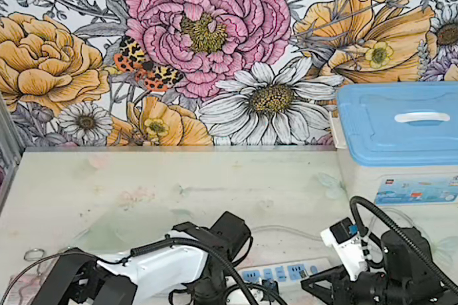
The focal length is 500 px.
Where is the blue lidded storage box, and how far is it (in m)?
(397, 143), 1.016 m
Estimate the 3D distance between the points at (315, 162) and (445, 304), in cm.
61.9
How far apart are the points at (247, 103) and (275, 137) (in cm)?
13.1
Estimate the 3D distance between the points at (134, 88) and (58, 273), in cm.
69.5
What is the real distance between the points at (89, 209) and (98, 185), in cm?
7.6
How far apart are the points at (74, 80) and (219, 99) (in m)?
0.330
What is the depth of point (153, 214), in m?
1.123
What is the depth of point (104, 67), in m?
1.108
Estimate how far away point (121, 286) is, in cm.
52.6
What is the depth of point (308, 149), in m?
1.294
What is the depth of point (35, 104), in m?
1.181
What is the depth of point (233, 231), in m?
0.804
